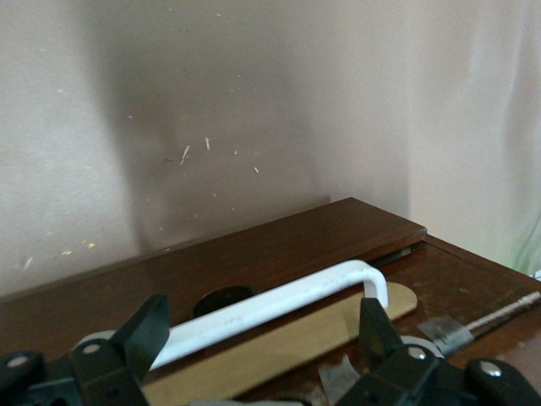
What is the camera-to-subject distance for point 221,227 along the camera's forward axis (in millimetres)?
300

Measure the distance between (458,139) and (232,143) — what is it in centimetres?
27.6

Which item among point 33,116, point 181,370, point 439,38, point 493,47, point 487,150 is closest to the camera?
point 181,370

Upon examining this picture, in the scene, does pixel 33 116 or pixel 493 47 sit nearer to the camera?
pixel 33 116

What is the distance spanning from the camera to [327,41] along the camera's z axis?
0.294 metres

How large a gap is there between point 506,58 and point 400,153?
0.181 metres

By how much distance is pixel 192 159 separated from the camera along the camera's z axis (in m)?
0.274

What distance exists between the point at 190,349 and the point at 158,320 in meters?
0.023

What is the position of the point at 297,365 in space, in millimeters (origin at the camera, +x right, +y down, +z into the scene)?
(12, 77, 158)

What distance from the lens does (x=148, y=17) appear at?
0.237m

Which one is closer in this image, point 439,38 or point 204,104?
point 204,104

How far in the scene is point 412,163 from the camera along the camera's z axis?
0.368m

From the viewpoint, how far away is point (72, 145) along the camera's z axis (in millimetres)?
239

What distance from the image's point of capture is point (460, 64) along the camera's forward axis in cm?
35.9

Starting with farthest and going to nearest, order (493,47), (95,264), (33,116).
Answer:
(493,47) → (95,264) → (33,116)

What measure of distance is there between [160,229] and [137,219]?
20mm

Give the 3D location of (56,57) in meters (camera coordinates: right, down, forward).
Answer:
(-0.148, -0.102, 0.222)

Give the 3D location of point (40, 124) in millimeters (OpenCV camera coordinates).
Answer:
(-163, -58, 228)

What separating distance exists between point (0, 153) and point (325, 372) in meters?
0.251

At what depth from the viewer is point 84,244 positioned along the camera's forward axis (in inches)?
10.18

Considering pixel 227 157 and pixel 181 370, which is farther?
pixel 227 157

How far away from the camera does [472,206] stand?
0.426 metres

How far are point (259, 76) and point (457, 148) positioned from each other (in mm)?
262
